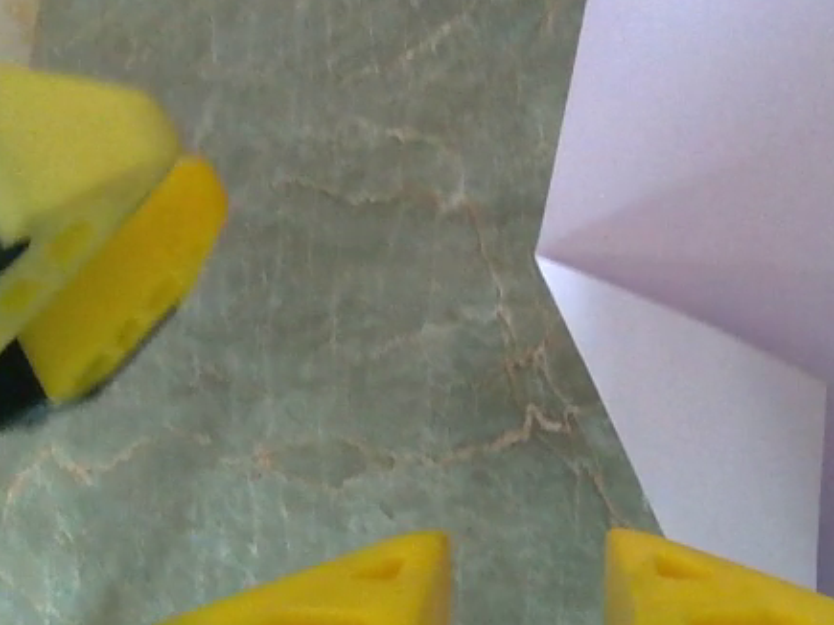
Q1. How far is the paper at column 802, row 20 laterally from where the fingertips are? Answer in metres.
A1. Probably 0.057 m to the right.

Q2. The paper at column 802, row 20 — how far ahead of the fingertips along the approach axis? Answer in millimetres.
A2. 96 mm along the approach axis.

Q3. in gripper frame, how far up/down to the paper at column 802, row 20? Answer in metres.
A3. Go 0.054 m up.

